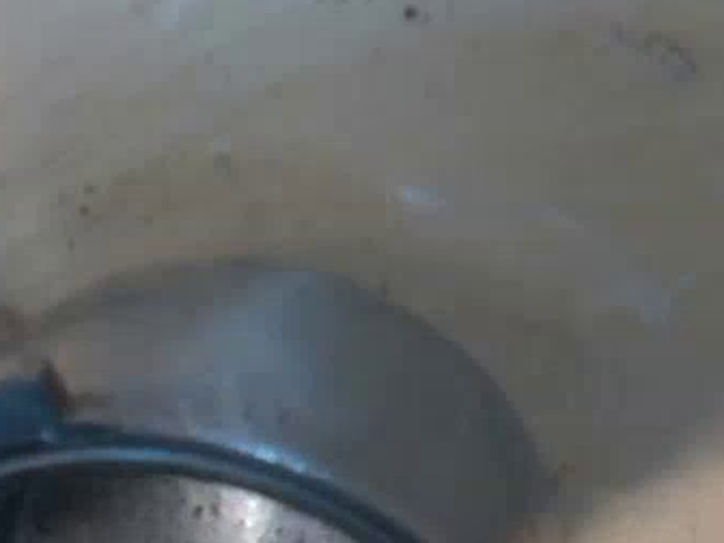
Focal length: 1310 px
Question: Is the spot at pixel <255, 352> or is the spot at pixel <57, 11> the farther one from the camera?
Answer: the spot at pixel <57, 11>

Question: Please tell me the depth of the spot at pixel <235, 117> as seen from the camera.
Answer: About 12.2 centimetres from the camera.

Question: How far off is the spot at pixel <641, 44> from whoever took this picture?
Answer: Its depth is about 11.0 centimetres.

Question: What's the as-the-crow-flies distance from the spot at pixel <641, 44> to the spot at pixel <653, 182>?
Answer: My estimate is 1.2 centimetres.

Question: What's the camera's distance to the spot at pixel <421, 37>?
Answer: Depth: 11.4 centimetres.

